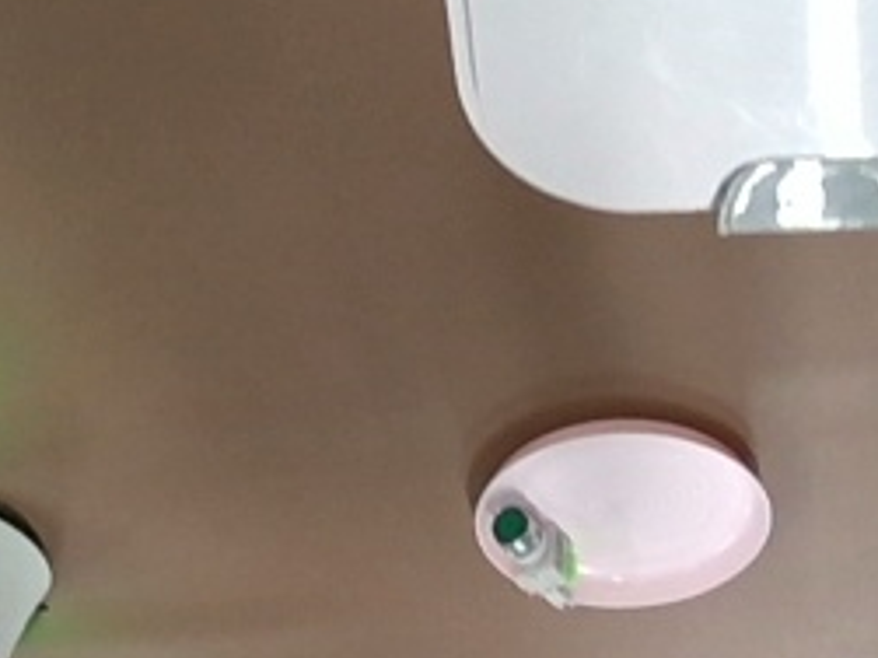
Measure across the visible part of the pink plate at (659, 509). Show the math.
Real size ≈ 18.0 cm
Opposite edges: (477, 514), (767, 514)
Size in the image = 767 − 477 = 290 px
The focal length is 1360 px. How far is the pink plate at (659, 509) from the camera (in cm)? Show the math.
Depth = focal length × real size / size in the image = 1360 × 18.0 / 290 = 84.4 cm
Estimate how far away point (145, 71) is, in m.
0.615
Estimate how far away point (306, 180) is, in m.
0.663
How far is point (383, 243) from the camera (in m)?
0.694
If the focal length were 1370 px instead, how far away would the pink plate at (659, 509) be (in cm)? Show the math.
Depth = focal length × real size / size in the image = 1370 × 18.0 / 290 = 85.0 cm
